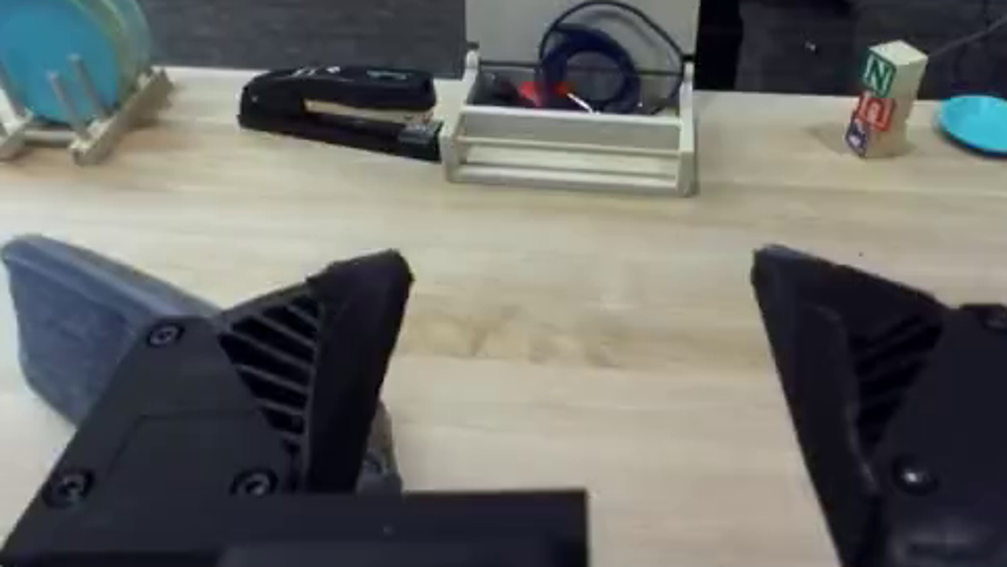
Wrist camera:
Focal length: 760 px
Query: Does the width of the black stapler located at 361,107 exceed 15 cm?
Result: nope
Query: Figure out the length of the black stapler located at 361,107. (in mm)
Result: Probably 155 mm.
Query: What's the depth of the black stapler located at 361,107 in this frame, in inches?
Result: 23.1 in, roughly.
